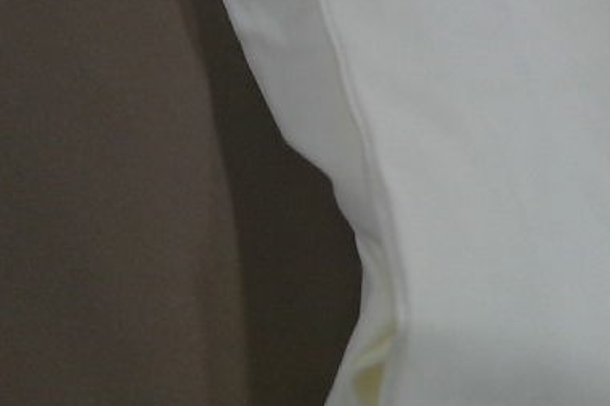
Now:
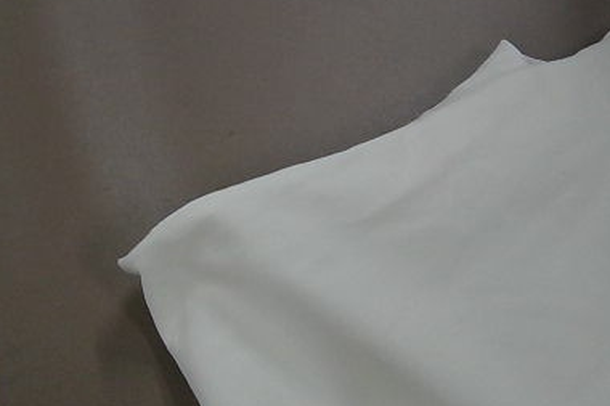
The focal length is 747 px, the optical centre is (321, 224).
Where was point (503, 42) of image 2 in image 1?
out of view
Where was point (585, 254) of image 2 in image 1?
out of view
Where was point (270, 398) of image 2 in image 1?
out of view
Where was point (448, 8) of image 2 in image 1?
out of view
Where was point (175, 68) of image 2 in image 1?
out of view
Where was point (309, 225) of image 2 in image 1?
out of view
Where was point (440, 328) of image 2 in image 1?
out of view
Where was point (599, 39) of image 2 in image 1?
out of view
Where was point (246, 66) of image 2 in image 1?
out of view
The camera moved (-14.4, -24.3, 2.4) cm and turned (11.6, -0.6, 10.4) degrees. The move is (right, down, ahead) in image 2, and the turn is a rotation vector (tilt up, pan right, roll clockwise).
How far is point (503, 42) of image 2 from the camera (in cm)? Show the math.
Same point in image 1: out of view, so can't triangulate
Depth ≈ 38.6 cm
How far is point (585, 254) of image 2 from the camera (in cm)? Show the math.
Same point in image 1: out of view, so can't triangulate
Depth ≈ 32.4 cm
